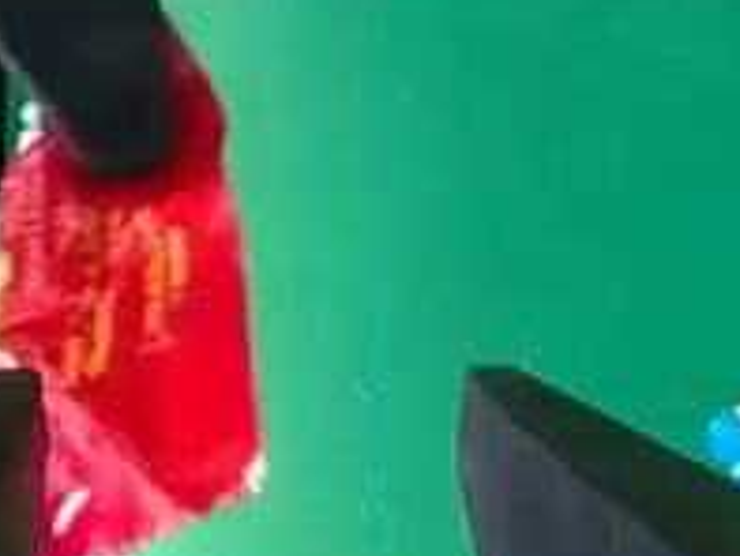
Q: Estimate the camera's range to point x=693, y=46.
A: 0.318 m or so.
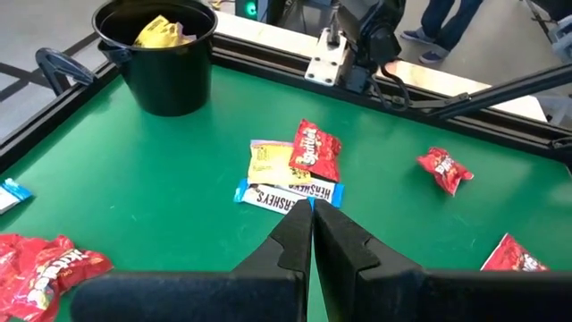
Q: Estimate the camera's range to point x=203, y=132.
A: 0.401 m or so.
